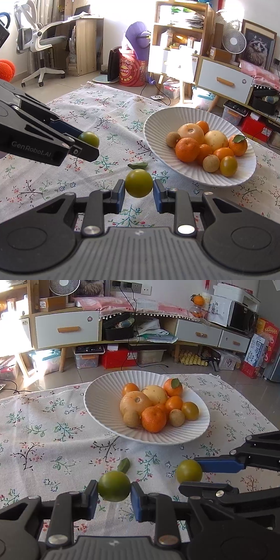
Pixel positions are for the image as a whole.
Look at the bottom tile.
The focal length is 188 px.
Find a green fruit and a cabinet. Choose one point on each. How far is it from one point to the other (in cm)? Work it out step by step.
Green fruit: pixel (113, 485), depth ≈ 14.7 cm
Cabinet: pixel (67, 329), depth ≈ 87.5 cm
Offset across the image ≈ 70.4 cm
Depth offset = 87.5 − 14.7 = 72.8 cm
Straight-line distance = √(offset across the image² + depth offset²) = √(70.4² + 72.8²) = 101.3 cm
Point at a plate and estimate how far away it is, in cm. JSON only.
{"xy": [104, 395], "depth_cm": 31.7}
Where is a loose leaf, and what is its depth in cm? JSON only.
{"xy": [123, 466], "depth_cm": 25.4}
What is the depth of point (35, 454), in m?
0.252
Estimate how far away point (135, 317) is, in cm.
96.1
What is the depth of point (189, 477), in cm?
17.0
